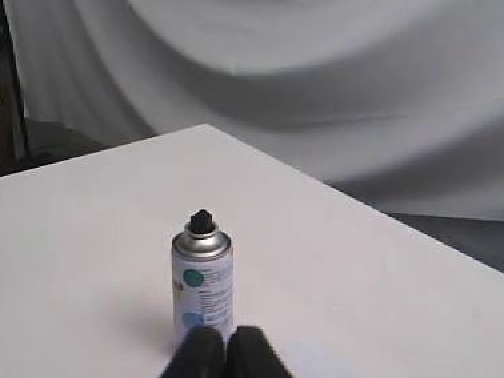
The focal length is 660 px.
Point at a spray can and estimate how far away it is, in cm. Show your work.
Location: (203, 250)
Edges: (172, 277), (232, 274)
Apparent span = sqrt((232 - 172)^2 + (277 - 274)^2) = 60 px
Real span ≈ 5.6 cm
Distance = focal length * real span / apparent span = 660 * 5.6 / 60 = 61.6 cm
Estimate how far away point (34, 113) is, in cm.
227.9
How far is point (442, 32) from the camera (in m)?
1.007
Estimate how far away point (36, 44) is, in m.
2.040
